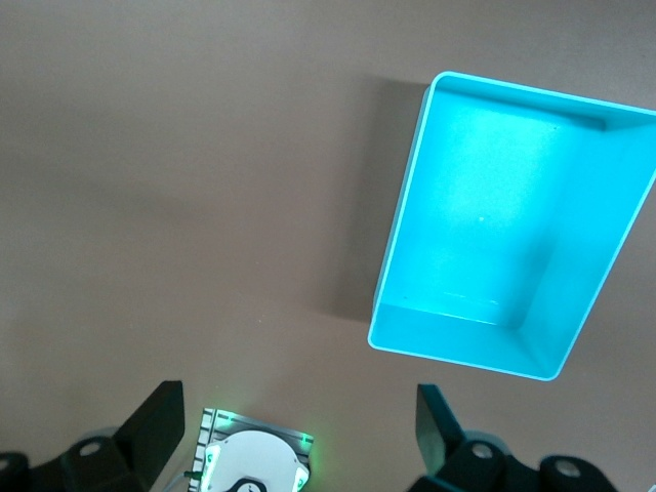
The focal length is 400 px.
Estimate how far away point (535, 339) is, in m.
0.526
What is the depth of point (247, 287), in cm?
59.1
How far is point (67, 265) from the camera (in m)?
0.601
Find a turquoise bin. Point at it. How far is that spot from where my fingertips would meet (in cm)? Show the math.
Where the fingertips would meet: at (304, 392), depth ≈ 16.4 cm
Turquoise bin: at (527, 181), depth ≈ 50.4 cm
Ahead = object depth − fingertip depth = 50.4 − 16.4 = 34.0 cm
Right of the fingertips ≈ 26.2 cm
Down from the fingertips ≈ -14.4 cm
Total distance = √(ahead² + right² + down²) = √(34.0² + 26.2² + (-14.4)²) = 45.3 cm
